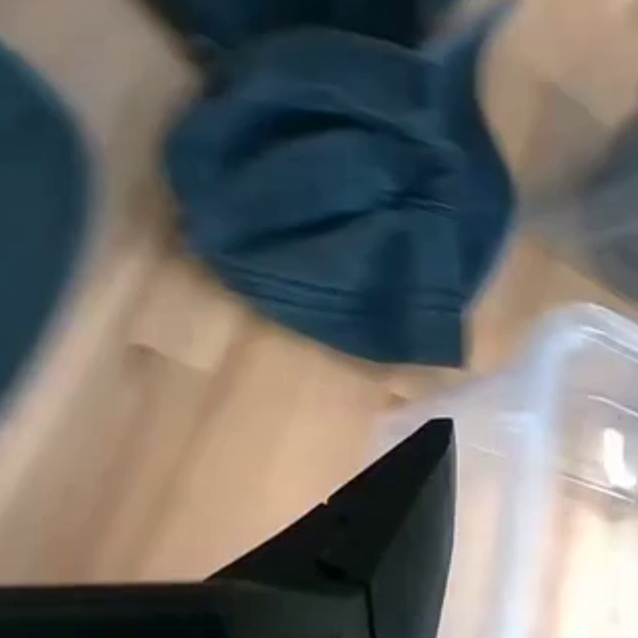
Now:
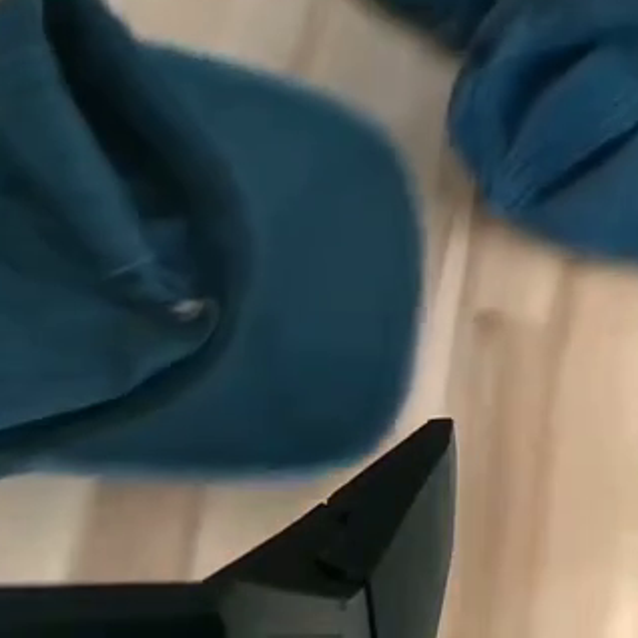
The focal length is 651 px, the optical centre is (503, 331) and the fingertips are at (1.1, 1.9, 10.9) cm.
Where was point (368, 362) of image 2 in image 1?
out of view
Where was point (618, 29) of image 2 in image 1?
[371, 119]
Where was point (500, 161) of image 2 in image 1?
[209, 198]
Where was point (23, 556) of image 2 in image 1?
out of view
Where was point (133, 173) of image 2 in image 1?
out of view
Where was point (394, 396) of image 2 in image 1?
out of view
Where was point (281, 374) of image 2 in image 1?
out of view
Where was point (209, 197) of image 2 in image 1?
out of view
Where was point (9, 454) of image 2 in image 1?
out of view
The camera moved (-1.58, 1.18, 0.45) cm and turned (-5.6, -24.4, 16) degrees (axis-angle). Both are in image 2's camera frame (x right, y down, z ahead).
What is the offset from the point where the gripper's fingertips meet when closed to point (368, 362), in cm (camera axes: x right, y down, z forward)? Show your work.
In image 1: out of view, so can't triangulate
Depth ≈ 27.7 cm
Right of the camera = (x - centre x) × depth / focal length = (368 - 503) × 27.7 / 651 = -5.7 cm
Down from the camera = (y - centre y) × depth / focal length = (362 - 331) × 27.7 / 651 = 1.3 cm
Offset = (right, down, depth) - fingertips = (-5.7, 1.3, 27.7) - (1.1, 1.9, 10.9) = (-6.8, -0.6, 16.8) cm
Would the fingertips close on that exact spot? no
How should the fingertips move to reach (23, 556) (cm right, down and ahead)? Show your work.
In image 1: out of view, so can't triangulate
Depth ≈ 24.3 cm
Right of the camera ≈ -18.2 cm
Down from the camera ≈ 8.5 cm
Offset = (right, down, depth) - fingertips = (-18.2, 8.5, 24.3) - (1.1, 1.9, 10.9) = (-19.3, 6.6, 13.4) cm
Would the fingertips close on that exact spot? no
